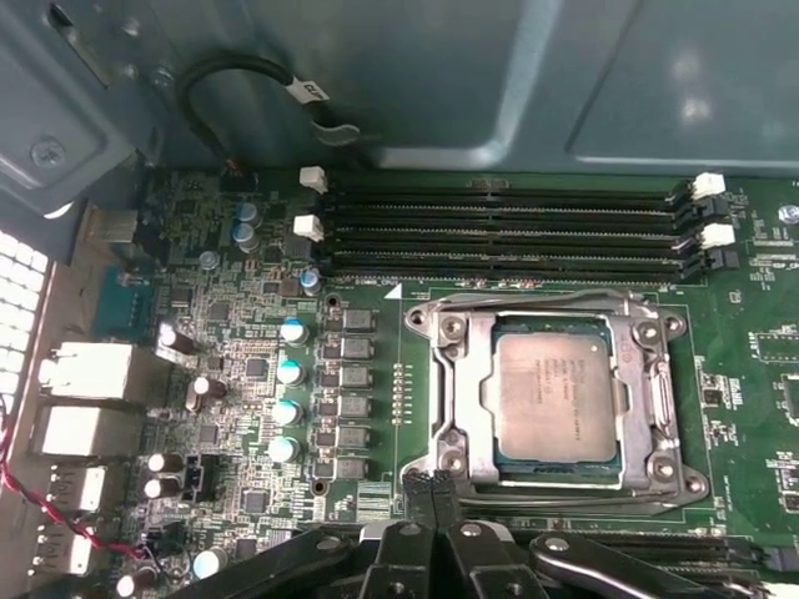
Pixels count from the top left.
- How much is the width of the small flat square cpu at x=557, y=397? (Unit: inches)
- ~1.7 in.
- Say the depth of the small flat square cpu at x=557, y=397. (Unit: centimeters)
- ~16.7 cm.
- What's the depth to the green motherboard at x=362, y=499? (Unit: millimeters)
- ~166 mm.
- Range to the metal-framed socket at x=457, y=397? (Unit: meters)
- ~0.170 m.
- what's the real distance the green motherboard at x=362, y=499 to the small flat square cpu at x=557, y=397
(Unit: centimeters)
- ~7.4 cm.
